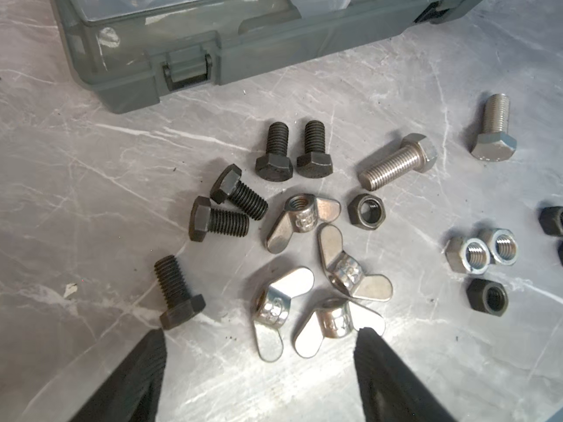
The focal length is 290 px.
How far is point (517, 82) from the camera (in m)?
0.254
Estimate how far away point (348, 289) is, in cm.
17.7
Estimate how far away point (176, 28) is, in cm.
20.1
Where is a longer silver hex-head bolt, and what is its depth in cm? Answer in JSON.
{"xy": [494, 147], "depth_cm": 21.4}
